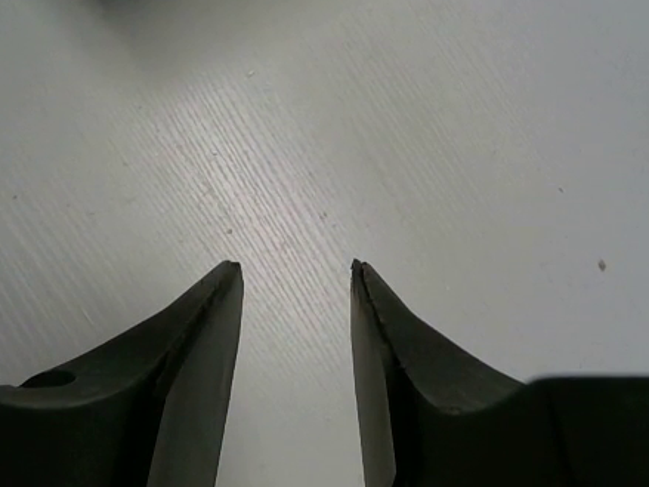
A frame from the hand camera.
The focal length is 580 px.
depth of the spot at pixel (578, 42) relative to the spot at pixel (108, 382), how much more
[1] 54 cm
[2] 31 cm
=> [2] 31 cm
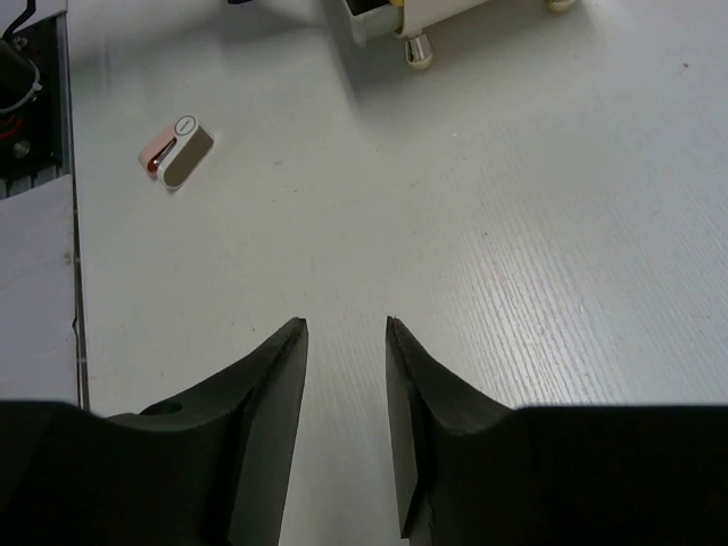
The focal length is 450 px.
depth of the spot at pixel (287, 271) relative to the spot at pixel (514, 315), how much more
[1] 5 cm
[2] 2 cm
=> [1] 5 cm
